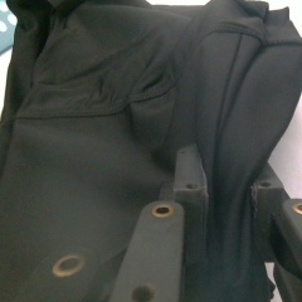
Looking at this photo, what's the depth of the cloth @ x=82, y=156? Answer: The cloth @ x=82, y=156 sits about 172 millimetres away.
Looking at this photo, what's the depth of the spot at pixel x=250, y=176? Answer: The spot at pixel x=250, y=176 sits about 84 millimetres away.
Looking at this photo, what's the depth of the spot at pixel x=275, y=53? Answer: The spot at pixel x=275, y=53 sits about 94 millimetres away.
Looking at this photo, what's the depth of the spot at pixel x=25, y=264? Answer: The spot at pixel x=25, y=264 sits about 132 millimetres away.
Looking at this photo, what's the depth of the spot at pixel x=263, y=219? Answer: The spot at pixel x=263, y=219 sits about 76 millimetres away.
Looking at this photo, what's the depth of the spot at pixel x=107, y=43? Answer: The spot at pixel x=107, y=43 sits about 211 millimetres away.
So how far is the spot at pixel x=275, y=53 from the cloth @ x=82, y=156? Answer: About 122 millimetres.
Quick check: how far is the spot at pixel x=24, y=181 from the spot at pixel x=263, y=219? Answer: approx 147 millimetres
